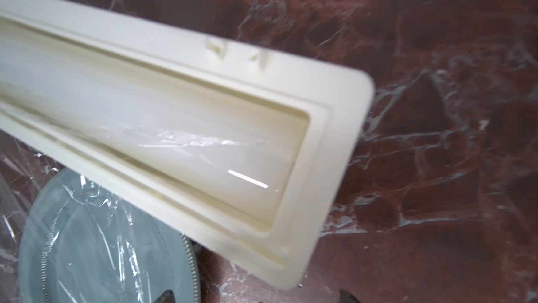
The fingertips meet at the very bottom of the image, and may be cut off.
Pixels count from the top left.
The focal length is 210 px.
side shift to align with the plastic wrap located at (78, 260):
Left by 18.4 centimeters
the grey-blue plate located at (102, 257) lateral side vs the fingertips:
Left
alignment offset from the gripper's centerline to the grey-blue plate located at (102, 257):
Left by 15.2 centimeters, down by 6.7 centimeters
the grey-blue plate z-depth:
20.6 centimeters
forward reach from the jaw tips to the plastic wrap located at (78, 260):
9.3 centimeters
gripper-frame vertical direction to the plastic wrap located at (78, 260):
Down
